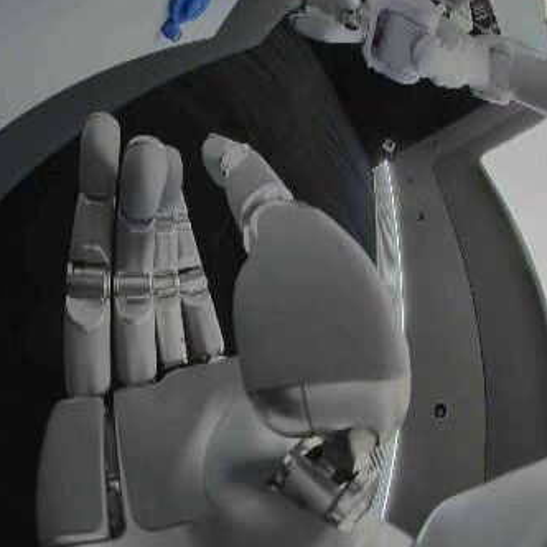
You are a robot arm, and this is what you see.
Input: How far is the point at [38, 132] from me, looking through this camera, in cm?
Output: 12.1 cm.
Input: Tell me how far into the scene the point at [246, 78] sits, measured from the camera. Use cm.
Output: 119.9 cm.
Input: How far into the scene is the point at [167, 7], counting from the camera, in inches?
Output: 5.6 in.
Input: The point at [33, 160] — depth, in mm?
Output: 137 mm.
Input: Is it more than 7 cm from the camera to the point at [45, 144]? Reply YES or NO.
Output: YES.
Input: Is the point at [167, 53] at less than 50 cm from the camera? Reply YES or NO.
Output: YES.
